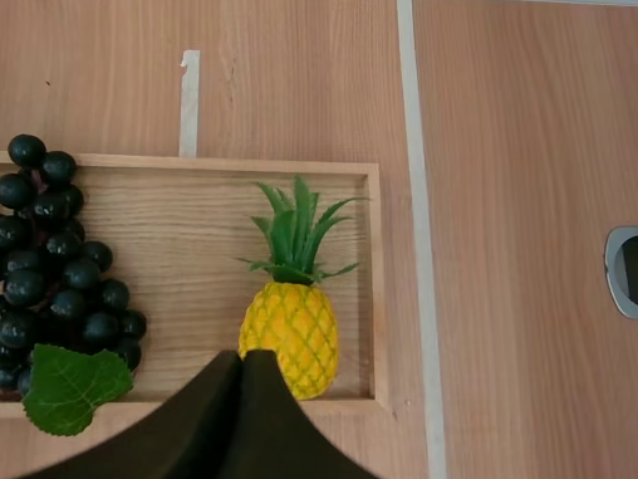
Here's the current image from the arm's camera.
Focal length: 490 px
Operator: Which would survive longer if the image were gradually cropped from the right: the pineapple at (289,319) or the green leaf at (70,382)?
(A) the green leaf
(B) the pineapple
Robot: (A)
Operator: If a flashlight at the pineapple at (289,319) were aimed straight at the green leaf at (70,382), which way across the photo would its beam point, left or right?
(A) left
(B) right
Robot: (A)
